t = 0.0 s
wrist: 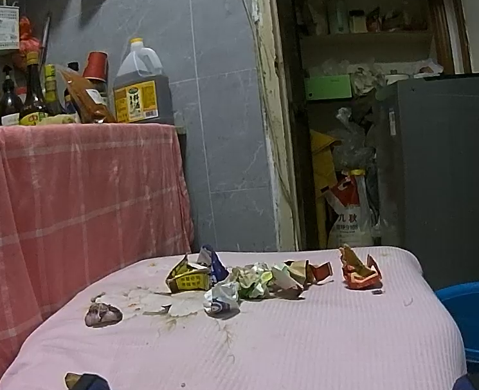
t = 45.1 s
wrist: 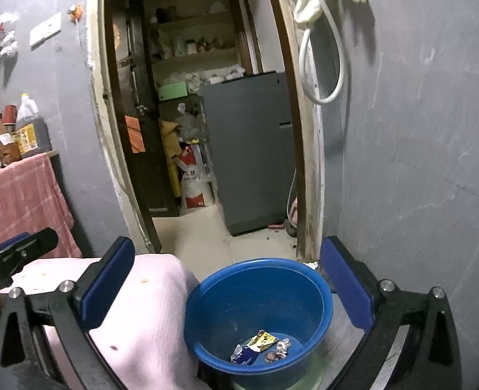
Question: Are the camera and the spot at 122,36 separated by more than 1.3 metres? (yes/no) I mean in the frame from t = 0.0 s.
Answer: no

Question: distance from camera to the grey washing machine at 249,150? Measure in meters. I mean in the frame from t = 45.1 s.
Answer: 1.089 metres

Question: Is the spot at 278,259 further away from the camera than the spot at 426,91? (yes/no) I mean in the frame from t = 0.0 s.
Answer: no

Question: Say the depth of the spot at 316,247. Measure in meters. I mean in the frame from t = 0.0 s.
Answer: 1.824 metres

